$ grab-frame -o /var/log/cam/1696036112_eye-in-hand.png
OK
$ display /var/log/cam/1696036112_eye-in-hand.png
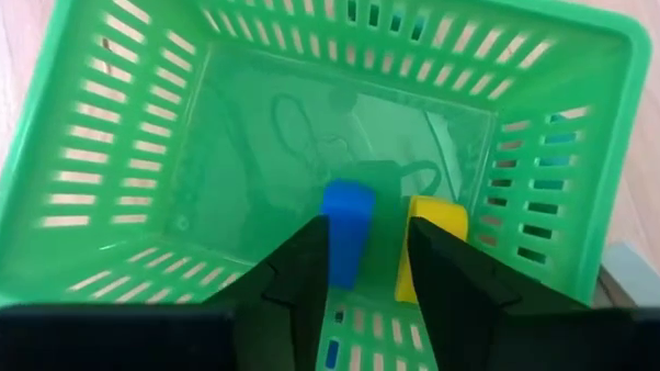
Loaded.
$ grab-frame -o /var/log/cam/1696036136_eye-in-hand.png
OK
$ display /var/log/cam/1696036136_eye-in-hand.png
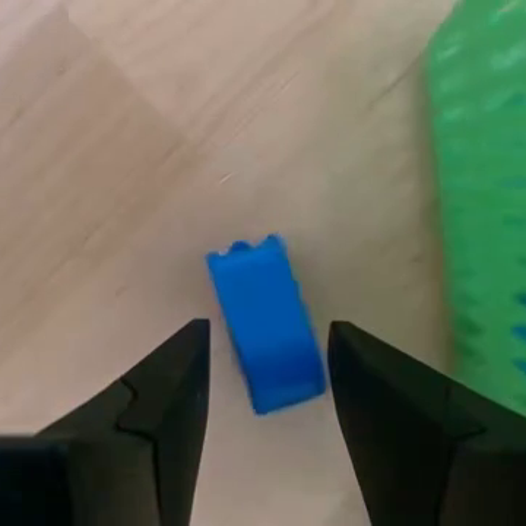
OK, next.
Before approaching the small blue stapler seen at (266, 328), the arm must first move 0.3cm left and 0.7cm up.
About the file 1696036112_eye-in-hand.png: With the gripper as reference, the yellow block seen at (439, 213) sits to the right.
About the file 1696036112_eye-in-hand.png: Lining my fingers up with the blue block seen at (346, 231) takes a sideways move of 0.8cm left.
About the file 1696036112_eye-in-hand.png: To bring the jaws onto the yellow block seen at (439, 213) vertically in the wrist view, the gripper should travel 0.2cm up.
